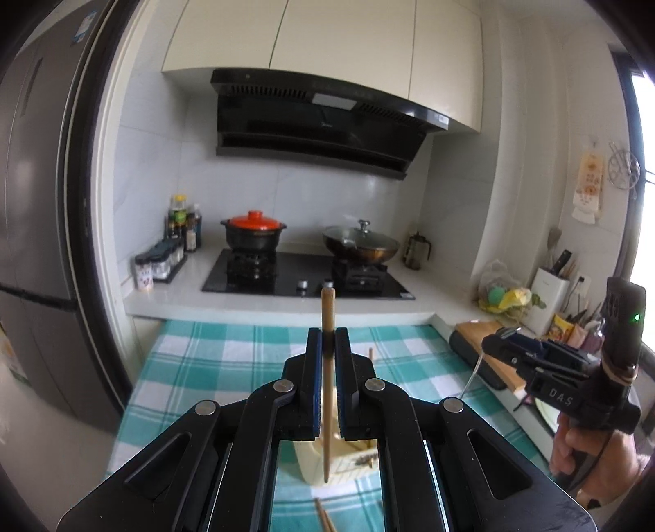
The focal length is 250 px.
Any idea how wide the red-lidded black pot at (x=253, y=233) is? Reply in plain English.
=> 202 mm wide.
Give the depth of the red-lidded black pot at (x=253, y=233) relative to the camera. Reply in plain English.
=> Estimated at 842 mm.
